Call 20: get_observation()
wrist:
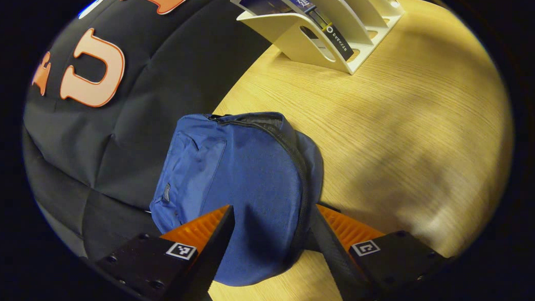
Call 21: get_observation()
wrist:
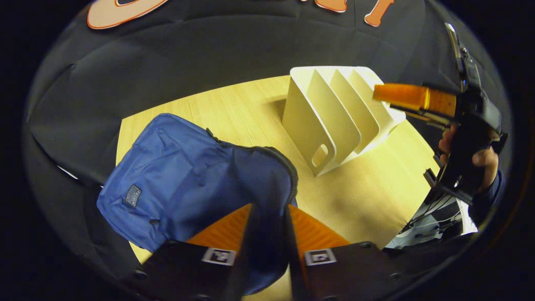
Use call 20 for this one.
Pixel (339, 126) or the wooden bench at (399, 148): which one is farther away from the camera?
pixel (339, 126)
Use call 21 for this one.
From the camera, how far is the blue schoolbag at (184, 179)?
approximately 289 mm
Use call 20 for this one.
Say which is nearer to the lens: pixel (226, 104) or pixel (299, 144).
pixel (299, 144)
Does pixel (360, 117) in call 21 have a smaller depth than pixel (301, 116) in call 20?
no
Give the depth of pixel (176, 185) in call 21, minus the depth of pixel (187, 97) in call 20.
-250 mm
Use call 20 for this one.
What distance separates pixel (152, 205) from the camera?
approximately 307 mm
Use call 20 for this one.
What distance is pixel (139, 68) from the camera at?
approximately 353 mm
